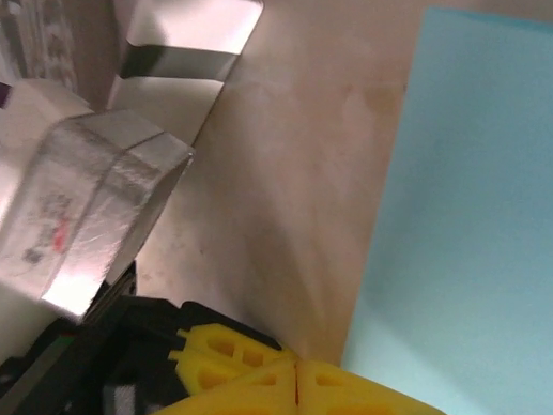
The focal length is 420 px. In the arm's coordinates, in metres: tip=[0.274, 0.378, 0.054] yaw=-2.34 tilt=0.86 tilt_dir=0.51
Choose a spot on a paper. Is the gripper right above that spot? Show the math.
Paper: at (495, 316)
Where the gripper would land: (393, 326)
Gap right in the image ≈ 0.026 m
Gap up in the image ≈ 0.013 m
Image right, in the arm's axes = (cos(yaw), sin(yaw)) = (cos(-2.34), sin(-2.34)) = (-0.696, -0.718)
Image up, in the arm's axes = (-sin(yaw), cos(yaw)) = (0.718, -0.696)
Move = gap right * image right + gap up * image up = 0.026 * (-0.696, -0.718) + 0.013 * (0.718, -0.696) = (-0.009, -0.028) m
Target = tip + move = (0.274, 0.378) + (-0.009, -0.028) = (0.265, 0.350) m
Distance to move = sqrt((-0.009)^2 + (-0.028)^2) = 0.029 m
Lined up (within 0.02 m)? 0.029 >= 0.02, so no
